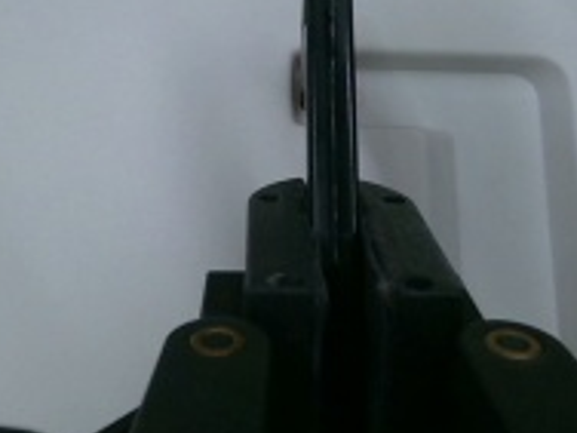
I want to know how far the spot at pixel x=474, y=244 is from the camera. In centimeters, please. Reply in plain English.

Seen from the camera, the spot at pixel x=474, y=244 lies at a depth of 14.0 cm.

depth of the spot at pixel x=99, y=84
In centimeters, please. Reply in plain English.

Measured from the camera, the spot at pixel x=99, y=84 is 13.2 cm away.

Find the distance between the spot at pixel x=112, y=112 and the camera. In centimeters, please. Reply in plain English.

In this image, the depth of the spot at pixel x=112, y=112 is roughly 13.2 cm.

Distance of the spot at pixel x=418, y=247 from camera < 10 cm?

yes

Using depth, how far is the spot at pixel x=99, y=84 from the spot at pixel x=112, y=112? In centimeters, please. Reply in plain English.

Taking depth into account, the spot at pixel x=99, y=84 and the spot at pixel x=112, y=112 are 0.6 cm apart.

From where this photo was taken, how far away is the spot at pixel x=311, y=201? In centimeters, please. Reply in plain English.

The camera is separated from the spot at pixel x=311, y=201 by 9.4 cm.

